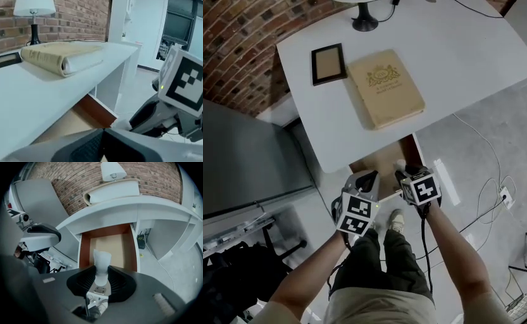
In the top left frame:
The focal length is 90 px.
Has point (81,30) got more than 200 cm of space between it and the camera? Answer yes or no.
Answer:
no
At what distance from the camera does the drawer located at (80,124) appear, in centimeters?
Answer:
roughly 34.2 cm
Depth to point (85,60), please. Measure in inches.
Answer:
roughly 8.1 in
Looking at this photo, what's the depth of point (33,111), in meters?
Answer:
roughly 0.097 m
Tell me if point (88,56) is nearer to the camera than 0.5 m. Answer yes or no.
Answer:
yes
